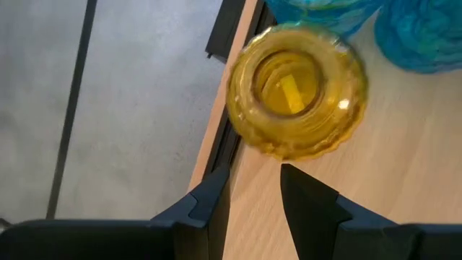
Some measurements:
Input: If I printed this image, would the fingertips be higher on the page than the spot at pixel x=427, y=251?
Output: yes
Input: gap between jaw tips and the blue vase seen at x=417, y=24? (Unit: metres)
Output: 0.101
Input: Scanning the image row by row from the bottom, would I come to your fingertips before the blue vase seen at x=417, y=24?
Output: yes
